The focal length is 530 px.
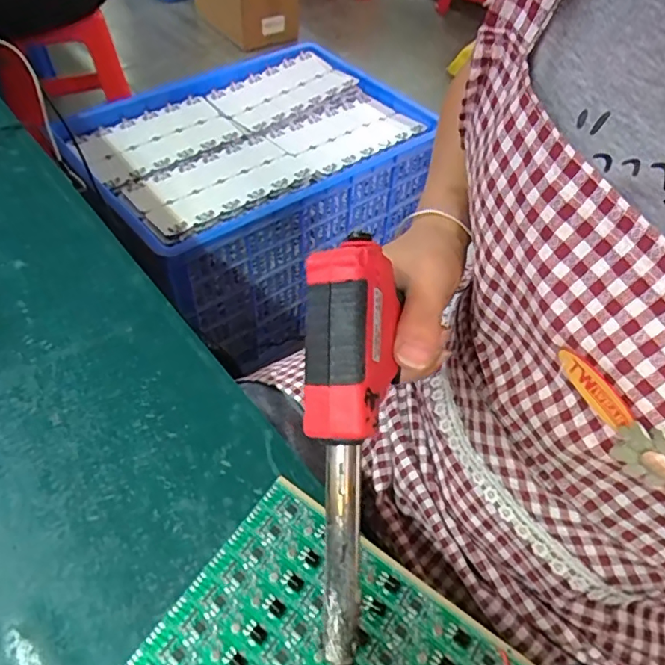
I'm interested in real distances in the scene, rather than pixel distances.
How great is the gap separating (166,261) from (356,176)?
397mm

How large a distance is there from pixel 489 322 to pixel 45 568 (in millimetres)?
259

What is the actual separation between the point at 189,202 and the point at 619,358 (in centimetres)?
82.7

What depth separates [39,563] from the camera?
0.862 ft

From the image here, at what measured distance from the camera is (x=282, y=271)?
104.1 centimetres

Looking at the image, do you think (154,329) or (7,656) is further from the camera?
(154,329)

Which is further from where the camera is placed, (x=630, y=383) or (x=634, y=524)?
(x=634, y=524)

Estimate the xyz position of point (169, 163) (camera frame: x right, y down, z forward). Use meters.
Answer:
(-0.304, -0.317, 0.992)

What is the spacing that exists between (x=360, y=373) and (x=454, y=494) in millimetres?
176

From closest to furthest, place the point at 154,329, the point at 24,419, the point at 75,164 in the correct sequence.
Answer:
the point at 24,419 < the point at 154,329 < the point at 75,164

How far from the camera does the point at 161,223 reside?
0.869 metres

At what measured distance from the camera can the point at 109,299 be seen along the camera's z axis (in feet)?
1.194

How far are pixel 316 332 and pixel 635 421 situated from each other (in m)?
0.128

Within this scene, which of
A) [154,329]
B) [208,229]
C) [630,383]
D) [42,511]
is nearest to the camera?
[630,383]

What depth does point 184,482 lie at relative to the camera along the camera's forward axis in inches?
11.35

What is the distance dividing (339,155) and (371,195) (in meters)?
0.113

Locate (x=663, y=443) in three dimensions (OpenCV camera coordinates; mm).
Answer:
(119, 40, 190)

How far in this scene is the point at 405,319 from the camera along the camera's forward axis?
259 millimetres

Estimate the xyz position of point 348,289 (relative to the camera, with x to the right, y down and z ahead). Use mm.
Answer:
(7, -18, 221)

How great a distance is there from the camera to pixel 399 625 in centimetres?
24.6

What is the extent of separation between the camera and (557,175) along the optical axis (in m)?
0.210

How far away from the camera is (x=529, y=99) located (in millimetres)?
219

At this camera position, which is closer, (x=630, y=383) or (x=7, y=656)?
(x=630, y=383)
